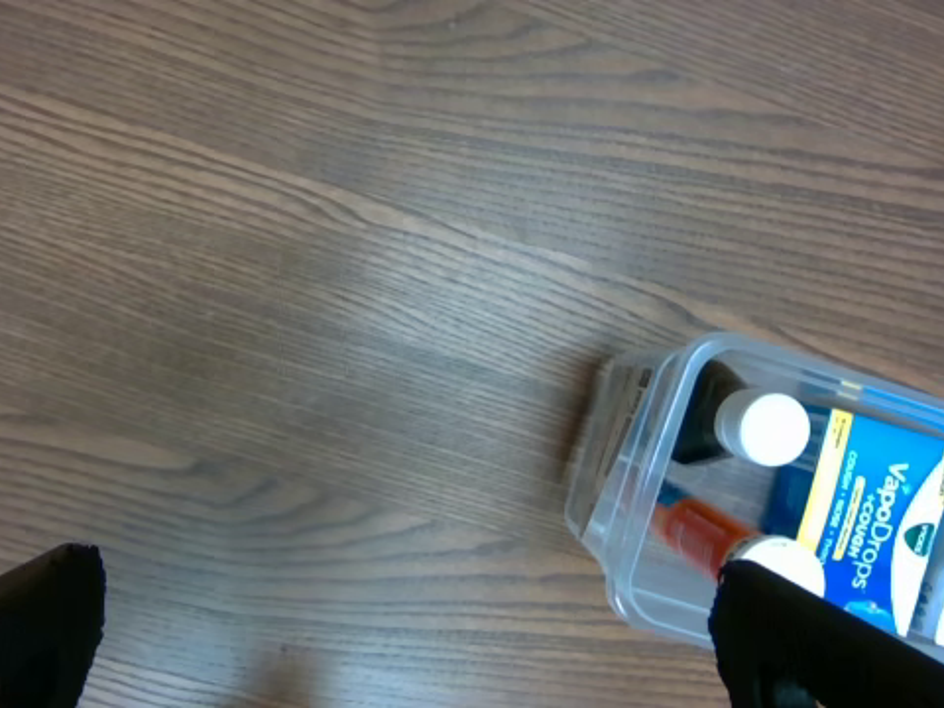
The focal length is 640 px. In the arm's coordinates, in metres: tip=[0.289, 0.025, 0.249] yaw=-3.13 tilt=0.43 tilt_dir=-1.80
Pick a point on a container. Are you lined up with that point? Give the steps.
Container: at (624, 465)
Spot straight below the gripper: (353, 400)
Error right in the picture ≈ 0.118 m
Error up in the picture ≈ -0.020 m
Picture right, in the arm's axes = (cos(yaw), sin(yaw)) = (cos(-3.13), sin(-3.13)) = (-1.000, -0.012)
Picture up, in the arm's axes = (-sin(yaw), cos(yaw)) = (0.012, -1.000)
Move = error right × picture right + error up × picture up = 0.118 × (-1.000, -0.012) + (-0.020) × (0.012, -1.000) = (-0.118, 0.019) m
Goal = tip + move = (0.289, 0.025) + (-0.118, 0.019) = (0.171, 0.044) m
Length of the move = √((-0.118)² + 0.019²) = 0.120 m
Lined up (within 0.02 m)? 0.120 ≥ 0.02, so no
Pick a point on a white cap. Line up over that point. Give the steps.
White cap: at (764, 419)
Spot straight below the gripper: (353, 400)
Error right in the picture ≈ 0.159 m
Error up in the picture ≈ 0.004 m
Picture right, in the arm's axes = (cos(yaw), sin(yaw)) = (cos(-3.13), sin(-3.13)) = (-1.000, -0.012)
Picture up, in the arm's axes = (-sin(yaw), cos(yaw)) = (0.012, -1.000)
Move = error right × picture right + error up × picture up = 0.159 × (-1.000, -0.012) + 0.004 × (0.012, -1.000) = (-0.159, -0.006) m
Goal = tip + move = (0.289, 0.025) + (-0.159, -0.006) = (0.130, 0.019) m
Length of the move = √((-0.159)² + (-0.006)²) = 0.159 m
Lined up already (within 0.02 m)? 0.159 ≥ 0.02, so no
